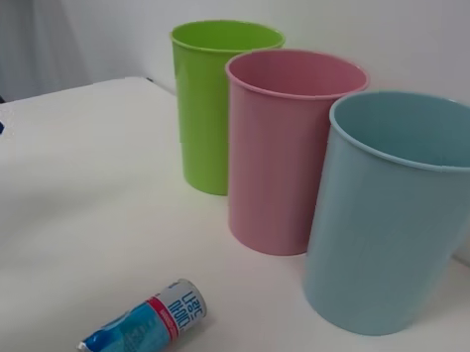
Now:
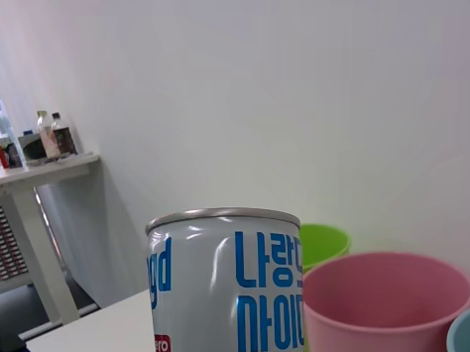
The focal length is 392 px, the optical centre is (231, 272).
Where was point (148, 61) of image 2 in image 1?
out of view
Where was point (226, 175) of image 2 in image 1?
out of view
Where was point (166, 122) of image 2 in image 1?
out of view
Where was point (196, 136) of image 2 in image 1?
out of view
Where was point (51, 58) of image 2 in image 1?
out of view
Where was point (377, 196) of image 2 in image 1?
[321, 1]
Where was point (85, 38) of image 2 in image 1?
out of view
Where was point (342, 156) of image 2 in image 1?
out of view
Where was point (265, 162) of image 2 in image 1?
out of view
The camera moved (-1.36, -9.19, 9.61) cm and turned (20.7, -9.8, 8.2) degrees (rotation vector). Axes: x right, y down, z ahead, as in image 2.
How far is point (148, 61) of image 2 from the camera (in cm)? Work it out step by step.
Same point in image 1: out of view, so can't triangulate
Estimated depth ~ 97.6 cm
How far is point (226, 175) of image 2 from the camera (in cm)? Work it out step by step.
Same point in image 1: out of view, so can't triangulate
Estimated depth ~ 86.2 cm
